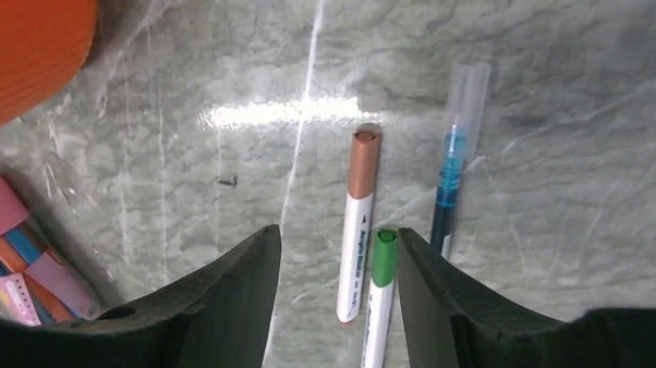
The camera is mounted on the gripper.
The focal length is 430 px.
(1) With respect to the gripper, is the brown cap near column 366, row 142 located on the left or on the right? Use a full sentence.
Solution: Relative to my fingers, the brown cap near column 366, row 142 is on my right.
(2) Is the blue pen near column 468, row 94 within 2 centimeters of the gripper's line of approach?
Solution: no
(3) Approach-axis distance from fingertips to the brown cap near column 366, row 142, please. (Unit: cm) Use a full sentence.
Solution: Along the tool axis, the brown cap near column 366, row 142 sits beyond the tool tip by 5 centimeters.
(4) how far forward along the tool axis is the blue pen near column 468, row 94 relative to the finger tips
(Unit: cm) Use a full sentence.
Solution: The approach-axis offset between the TCP and the blue pen near column 468, row 94 is 6 centimeters.
